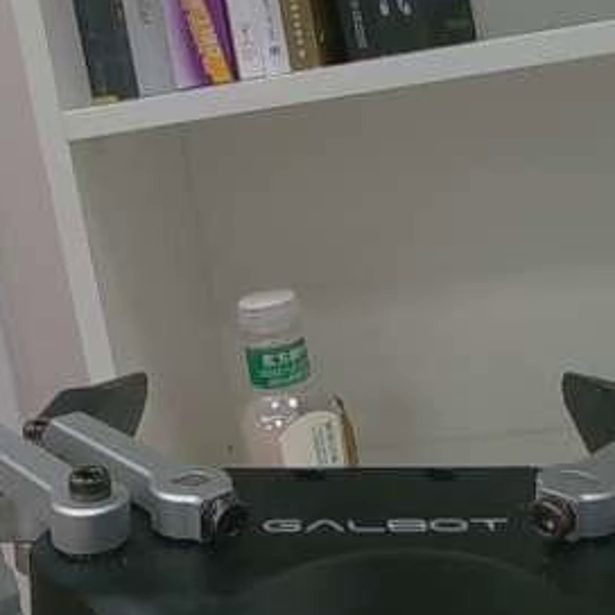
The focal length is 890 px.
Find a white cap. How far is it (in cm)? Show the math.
Pixel: (265, 310)
Edge pixels: (238, 312), (299, 312)
Span in the image = 299 − 238 = 61 px
Actual span ≈ 4.0 cm
Depth = focal length × actual span ÷ span in the image = 890 × 4.0 ÷ 61 = 58.4 cm
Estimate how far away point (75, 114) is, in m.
0.542
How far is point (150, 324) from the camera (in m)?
0.641
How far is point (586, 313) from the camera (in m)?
0.763
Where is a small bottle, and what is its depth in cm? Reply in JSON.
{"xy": [295, 423], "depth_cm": 57.3}
